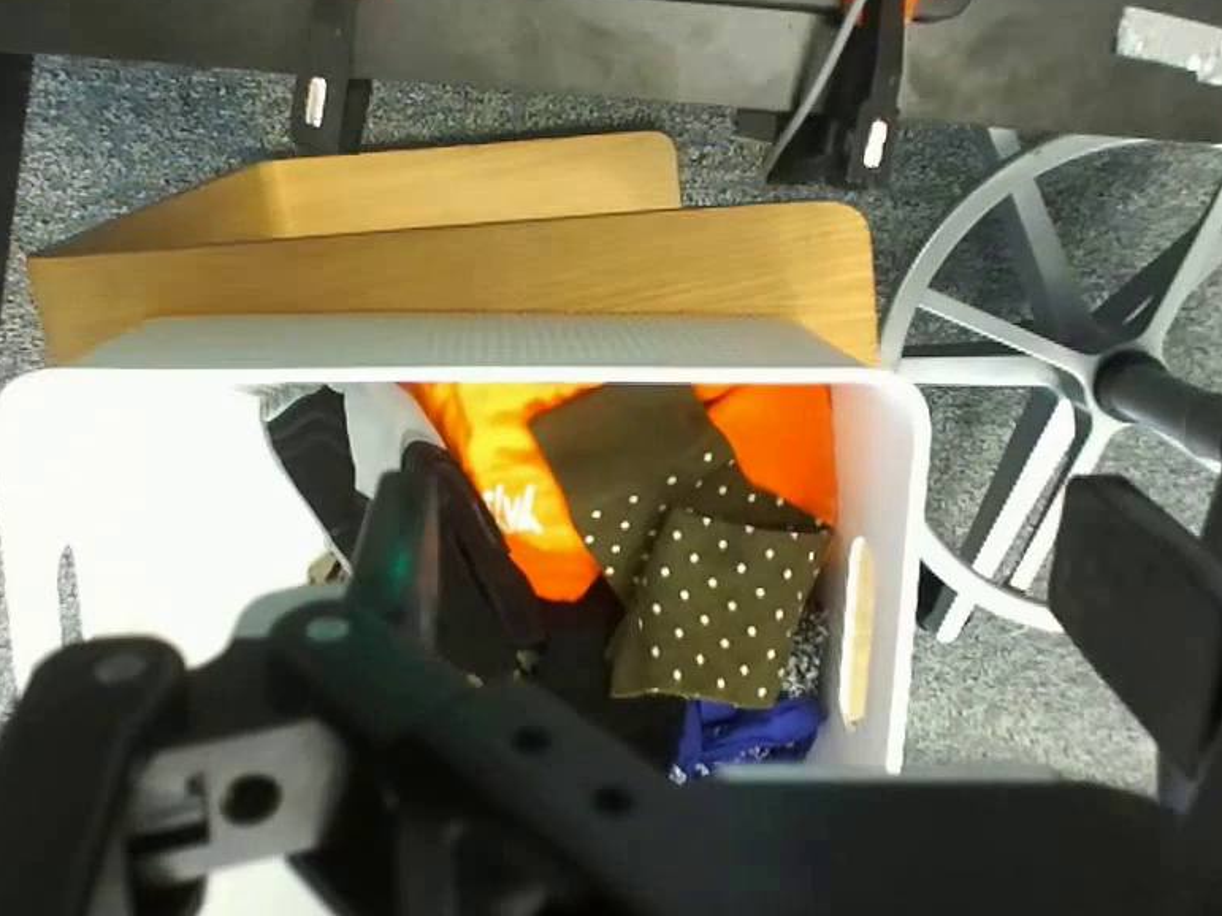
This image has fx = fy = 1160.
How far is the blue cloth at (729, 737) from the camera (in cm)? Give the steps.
Physical size ≈ 7.5 cm
Opposite edges: (677, 742), (819, 731)
Apparent size = √((819 - 677)² + (742 - 731)²) = 142 px
Distance from the camera = focal length × physical size / apparent size = 1160 × 7.5 / 142 = 61.3 cm
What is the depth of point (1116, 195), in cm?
133.2
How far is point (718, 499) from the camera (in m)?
0.57
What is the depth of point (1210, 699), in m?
0.13
